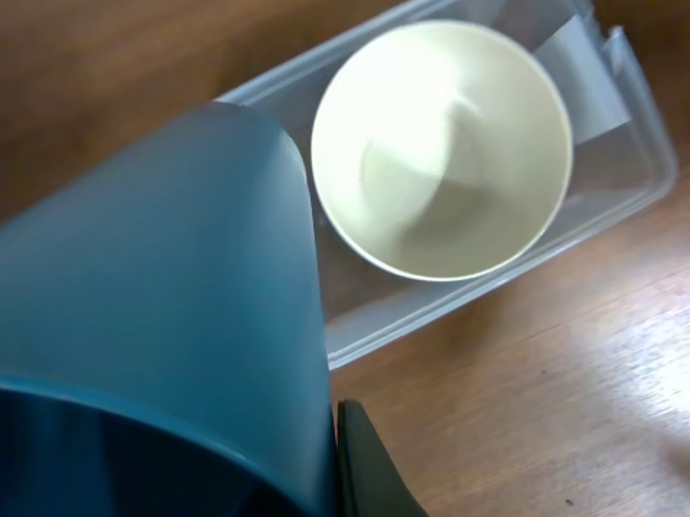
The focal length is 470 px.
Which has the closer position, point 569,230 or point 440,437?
point 569,230

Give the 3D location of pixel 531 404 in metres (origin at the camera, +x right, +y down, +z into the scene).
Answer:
(0.159, 0.125, 0.401)

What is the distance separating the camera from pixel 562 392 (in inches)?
15.80

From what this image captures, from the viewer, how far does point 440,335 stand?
39.8 cm

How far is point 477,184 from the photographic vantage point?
0.36 meters

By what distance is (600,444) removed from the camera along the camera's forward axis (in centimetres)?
40.3

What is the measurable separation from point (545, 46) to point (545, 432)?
12.18 inches

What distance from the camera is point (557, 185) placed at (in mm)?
304

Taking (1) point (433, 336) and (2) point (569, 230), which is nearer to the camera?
(2) point (569, 230)

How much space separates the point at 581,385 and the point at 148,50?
0.47 m

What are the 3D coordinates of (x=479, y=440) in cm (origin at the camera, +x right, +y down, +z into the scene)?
(11.4, 15.5, 40.0)

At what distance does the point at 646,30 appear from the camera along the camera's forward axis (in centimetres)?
40.2

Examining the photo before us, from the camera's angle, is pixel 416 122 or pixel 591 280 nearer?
pixel 416 122

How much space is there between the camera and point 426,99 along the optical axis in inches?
14.07

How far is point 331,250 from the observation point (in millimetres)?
393

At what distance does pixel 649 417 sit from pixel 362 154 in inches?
13.08

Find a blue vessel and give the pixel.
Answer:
(134, 289)

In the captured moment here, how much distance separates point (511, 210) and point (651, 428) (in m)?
0.24
